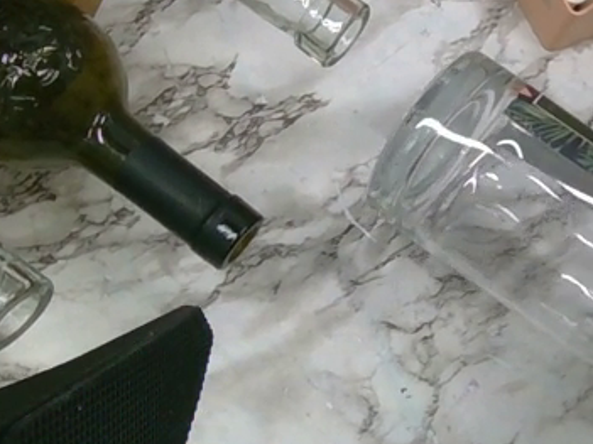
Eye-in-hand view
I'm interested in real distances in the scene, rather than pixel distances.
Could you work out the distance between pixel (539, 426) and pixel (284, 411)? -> roughly 0.137 m
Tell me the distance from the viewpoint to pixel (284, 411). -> I'd say 0.378 m.
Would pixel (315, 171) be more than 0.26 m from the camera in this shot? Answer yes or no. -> yes
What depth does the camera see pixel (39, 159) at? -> Depth: 0.327 m.
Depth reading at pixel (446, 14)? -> It's about 0.459 m away.
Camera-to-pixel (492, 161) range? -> Pixel (492, 161) sits about 0.304 m away.
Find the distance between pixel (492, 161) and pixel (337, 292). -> About 0.129 m, straight-line.
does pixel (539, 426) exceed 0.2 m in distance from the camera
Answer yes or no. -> yes
